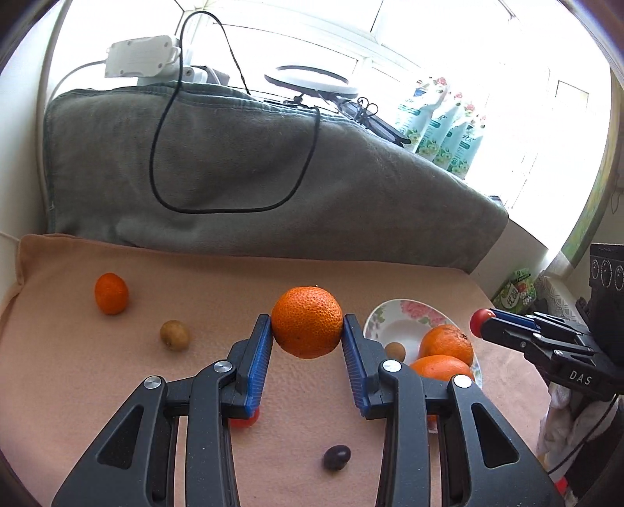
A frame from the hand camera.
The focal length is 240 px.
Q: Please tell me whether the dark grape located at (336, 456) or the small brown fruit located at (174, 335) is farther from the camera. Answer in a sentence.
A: In this photo, of the dark grape located at (336, 456) and the small brown fruit located at (174, 335), the more distant one is the small brown fruit.
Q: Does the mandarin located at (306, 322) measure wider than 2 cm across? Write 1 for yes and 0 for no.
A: 1
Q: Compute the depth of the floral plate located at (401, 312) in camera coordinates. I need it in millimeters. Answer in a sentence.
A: The camera sees the floral plate located at (401, 312) at a depth of 287 mm.
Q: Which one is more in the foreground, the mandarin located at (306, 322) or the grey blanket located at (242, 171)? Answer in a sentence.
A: From the camera's viewpoint, the closer of the mandarin located at (306, 322) and the grey blanket located at (242, 171) is the mandarin.
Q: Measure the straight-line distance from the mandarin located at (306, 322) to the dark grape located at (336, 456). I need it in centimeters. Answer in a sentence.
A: From the mandarin located at (306, 322) to the dark grape located at (336, 456) it is 12.9 cm.
